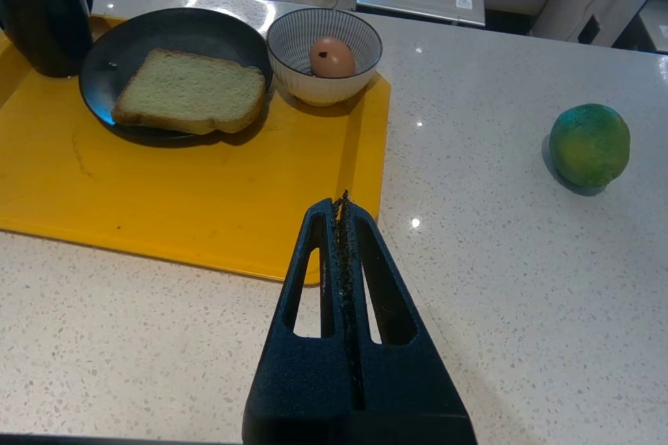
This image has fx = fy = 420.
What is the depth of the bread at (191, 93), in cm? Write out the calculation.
Actual size ≈ 14.0 cm
Endpoints: (126, 85), (263, 102)
Apparent size = √((263 - 126)² + (102 - 85)²) = 138 px
Distance = focal length × actual size / apparent size = 420 × 14.0 / 138 = 42.6 cm
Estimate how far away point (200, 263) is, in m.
0.34
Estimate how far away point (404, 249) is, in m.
0.36
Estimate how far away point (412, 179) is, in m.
0.40
